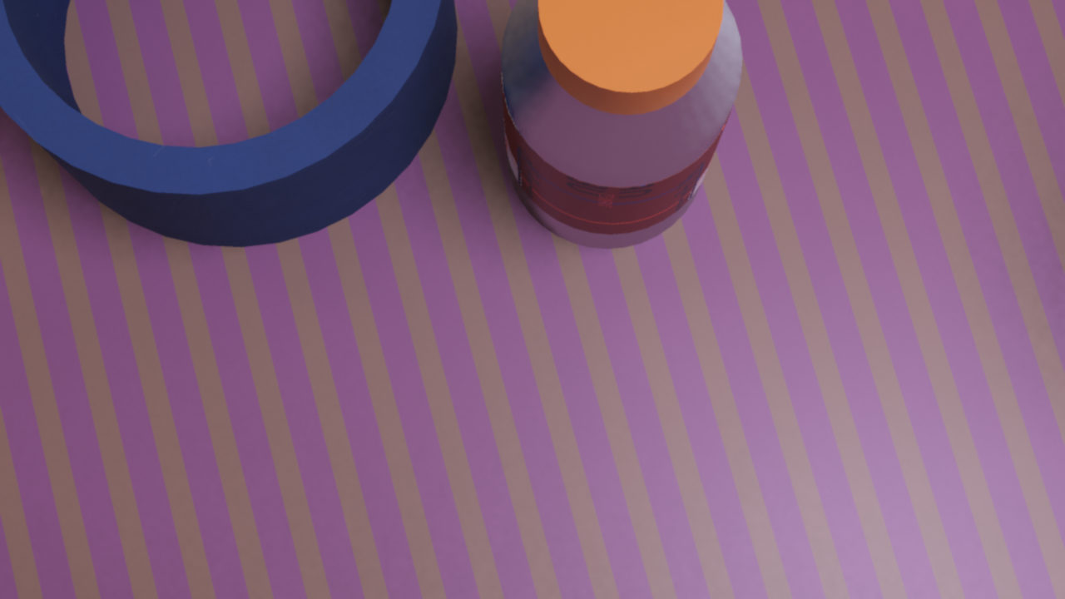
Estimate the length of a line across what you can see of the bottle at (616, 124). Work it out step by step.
Actual size ≈ 4.2 cm
Edge pixels: (504, 124), (725, 124)
Apparent size = 725 − 504 = 221 px
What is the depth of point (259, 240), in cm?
36.8
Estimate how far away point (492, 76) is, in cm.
37.9
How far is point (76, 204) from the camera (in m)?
0.374
